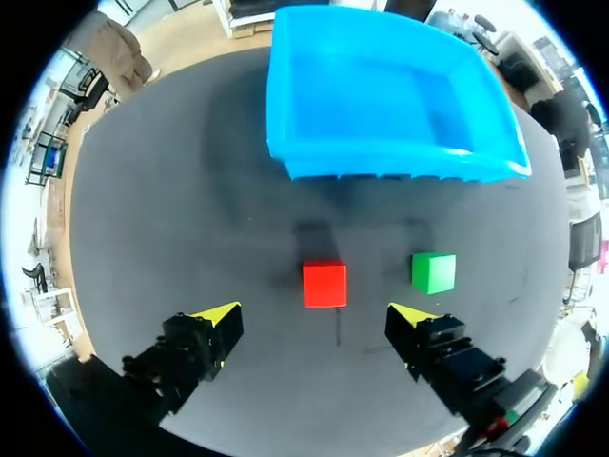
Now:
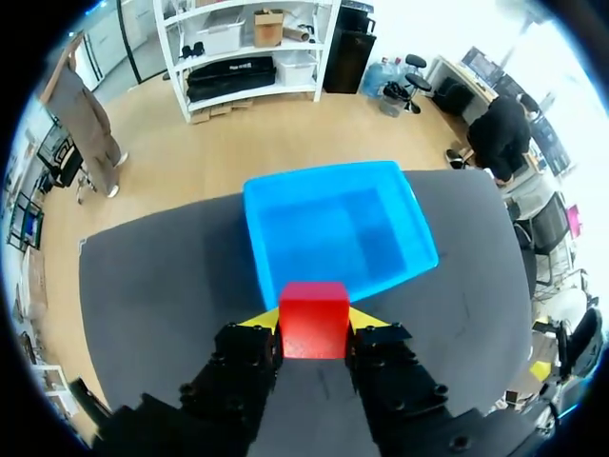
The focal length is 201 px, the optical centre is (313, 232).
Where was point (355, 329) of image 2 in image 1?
on the gripper
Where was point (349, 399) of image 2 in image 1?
[366, 357]
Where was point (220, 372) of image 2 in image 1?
on the gripper
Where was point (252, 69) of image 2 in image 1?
out of view
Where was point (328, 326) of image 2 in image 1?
moved
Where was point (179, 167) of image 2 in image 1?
hidden
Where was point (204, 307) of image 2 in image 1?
[187, 172]
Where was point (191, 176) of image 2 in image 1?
hidden
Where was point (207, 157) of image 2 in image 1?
hidden
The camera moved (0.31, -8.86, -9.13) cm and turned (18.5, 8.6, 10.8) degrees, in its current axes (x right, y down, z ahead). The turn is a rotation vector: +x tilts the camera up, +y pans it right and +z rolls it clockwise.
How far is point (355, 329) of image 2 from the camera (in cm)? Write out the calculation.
Match in image 1: it moves with the camera, so can't triangulate
Estimated depth ≈ 8.6 cm
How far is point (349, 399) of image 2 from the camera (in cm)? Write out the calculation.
Match in image 1: (366, 357)
Lens distortion: too large to triangulate
Estimated depth ≈ 21.7 cm
